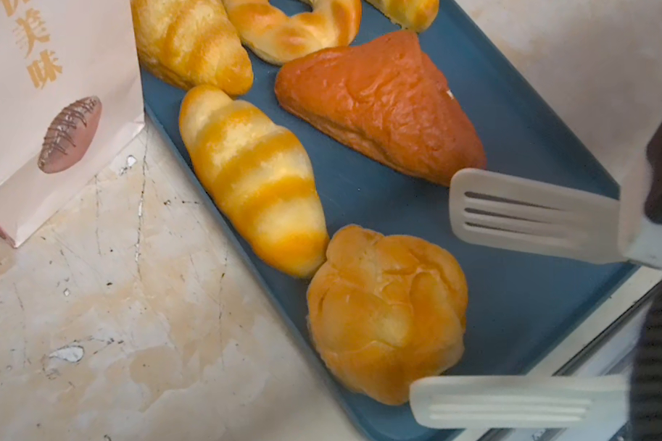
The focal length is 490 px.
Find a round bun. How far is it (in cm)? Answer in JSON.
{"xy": [388, 292], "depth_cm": 25.0}
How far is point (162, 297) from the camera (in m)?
0.28
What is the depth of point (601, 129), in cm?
39.9
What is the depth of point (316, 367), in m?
0.28
